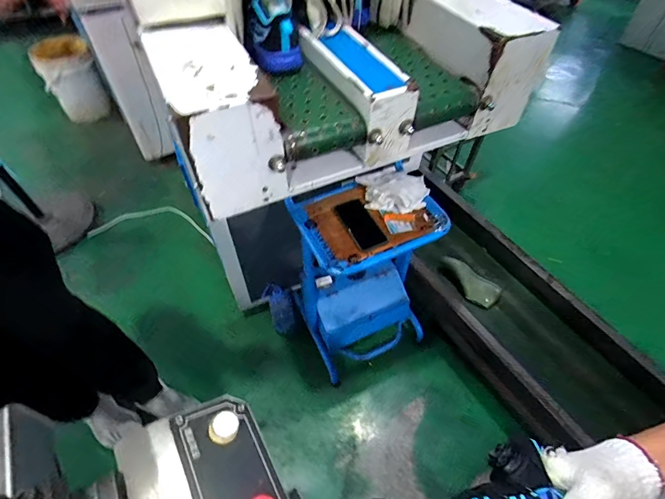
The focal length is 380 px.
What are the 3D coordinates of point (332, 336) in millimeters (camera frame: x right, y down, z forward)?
(1, 296, 1271)

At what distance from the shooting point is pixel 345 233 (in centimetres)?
96.1

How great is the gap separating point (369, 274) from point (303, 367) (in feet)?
1.314

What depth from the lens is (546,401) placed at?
106.8cm

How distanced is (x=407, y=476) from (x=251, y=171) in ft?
3.423

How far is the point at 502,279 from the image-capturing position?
1.414 metres

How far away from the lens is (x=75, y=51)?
2.058 m

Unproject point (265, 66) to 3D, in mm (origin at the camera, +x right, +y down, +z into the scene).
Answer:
(-137, -372, 765)

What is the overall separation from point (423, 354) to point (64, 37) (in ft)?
7.899

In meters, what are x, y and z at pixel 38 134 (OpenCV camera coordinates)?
(-1.728, -0.673, 2.209)

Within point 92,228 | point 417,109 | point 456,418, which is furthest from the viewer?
point 92,228

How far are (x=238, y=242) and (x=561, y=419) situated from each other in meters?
1.068

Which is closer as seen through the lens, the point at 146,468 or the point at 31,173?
the point at 146,468

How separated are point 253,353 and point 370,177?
0.732 metres

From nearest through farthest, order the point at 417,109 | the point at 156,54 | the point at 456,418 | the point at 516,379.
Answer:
the point at 156,54, the point at 417,109, the point at 516,379, the point at 456,418

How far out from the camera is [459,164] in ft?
6.456

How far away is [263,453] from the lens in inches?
18.48

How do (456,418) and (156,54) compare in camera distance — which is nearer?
(156,54)

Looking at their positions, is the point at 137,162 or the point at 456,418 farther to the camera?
the point at 137,162

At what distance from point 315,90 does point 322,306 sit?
72.6 cm

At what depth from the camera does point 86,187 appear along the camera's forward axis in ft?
6.511

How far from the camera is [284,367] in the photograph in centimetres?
130.7

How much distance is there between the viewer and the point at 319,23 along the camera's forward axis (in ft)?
2.557
